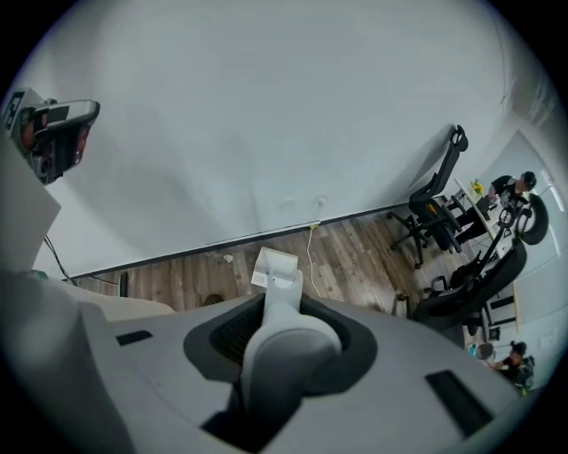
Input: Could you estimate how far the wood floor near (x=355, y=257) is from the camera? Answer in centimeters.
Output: 102.6
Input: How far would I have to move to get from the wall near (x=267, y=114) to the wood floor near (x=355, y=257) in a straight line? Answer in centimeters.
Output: 111.0
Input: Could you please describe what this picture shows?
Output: A wide, fisheye view of an indoor room shows pale walls, a wood-look floor, black office chairs and people near a desk on the right, with grey and white robot parts in the foreground.
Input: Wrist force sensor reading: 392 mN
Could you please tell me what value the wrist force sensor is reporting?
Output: The wrist force sensor is reporting 392 mN.
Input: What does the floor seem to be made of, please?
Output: The floor seems to be made of wood or wood-look planks.
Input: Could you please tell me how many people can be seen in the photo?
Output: Two people.
